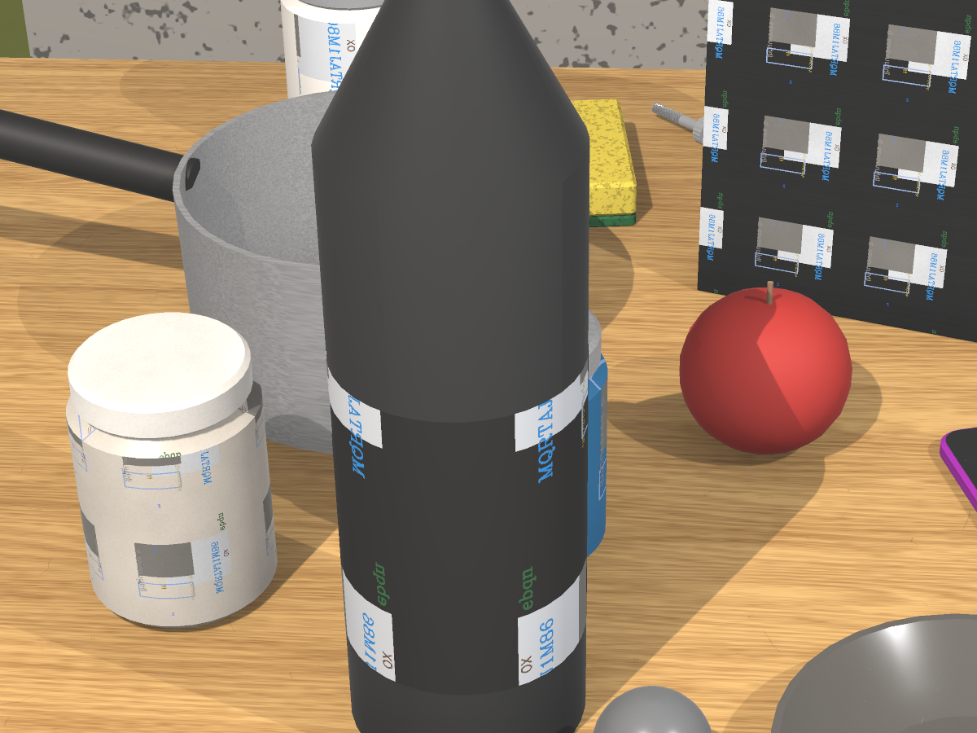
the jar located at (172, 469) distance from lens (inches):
31.4
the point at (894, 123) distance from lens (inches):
37.9
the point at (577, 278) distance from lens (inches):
27.1
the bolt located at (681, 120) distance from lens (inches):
46.6
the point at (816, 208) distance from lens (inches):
39.4
